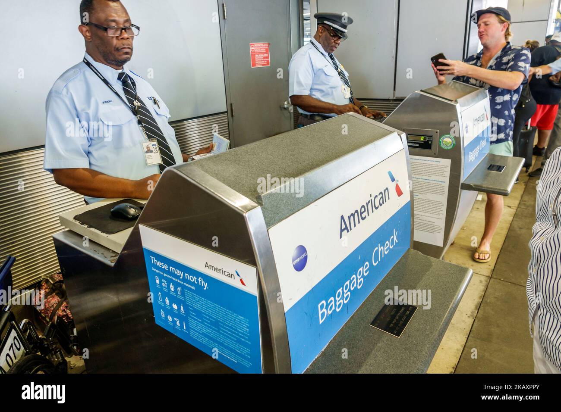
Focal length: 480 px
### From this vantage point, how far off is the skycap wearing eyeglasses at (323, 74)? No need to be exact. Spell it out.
ten feet

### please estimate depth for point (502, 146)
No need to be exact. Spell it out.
nine feet

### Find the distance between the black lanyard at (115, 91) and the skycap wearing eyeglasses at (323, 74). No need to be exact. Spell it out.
five feet

